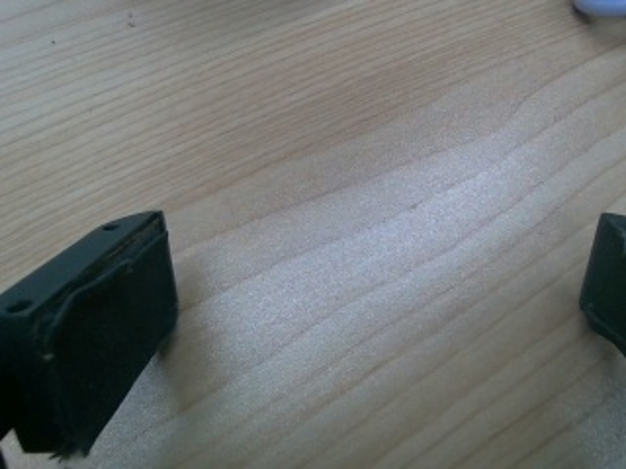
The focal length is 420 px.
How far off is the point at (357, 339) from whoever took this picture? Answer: Approximately 12.2 cm
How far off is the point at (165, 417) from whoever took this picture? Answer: Approximately 11.8 cm
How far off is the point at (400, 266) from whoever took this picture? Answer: Approximately 13.0 cm
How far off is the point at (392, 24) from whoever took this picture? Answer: Approximately 16.9 cm
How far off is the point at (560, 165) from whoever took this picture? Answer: Approximately 14.0 cm
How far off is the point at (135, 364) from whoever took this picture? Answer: Approximately 8.5 cm
